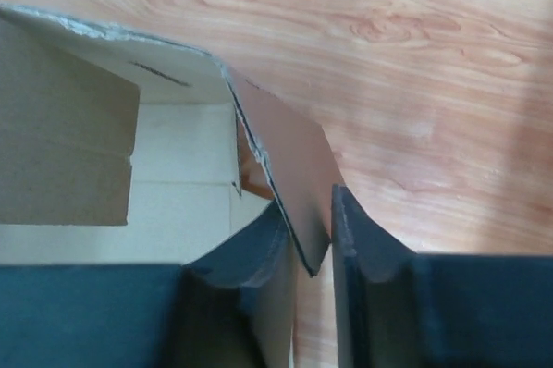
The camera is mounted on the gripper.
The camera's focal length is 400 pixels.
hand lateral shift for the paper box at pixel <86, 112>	0.075 m to the left.
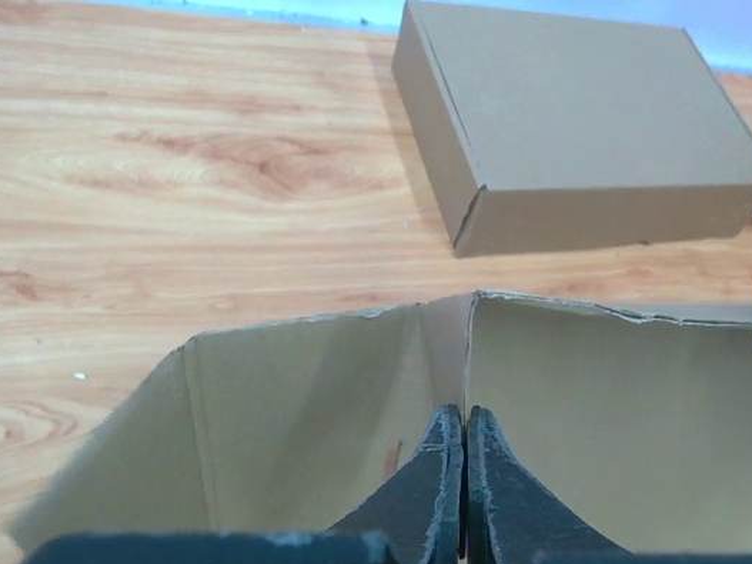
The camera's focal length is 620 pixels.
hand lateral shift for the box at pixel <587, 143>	0.081 m to the right.
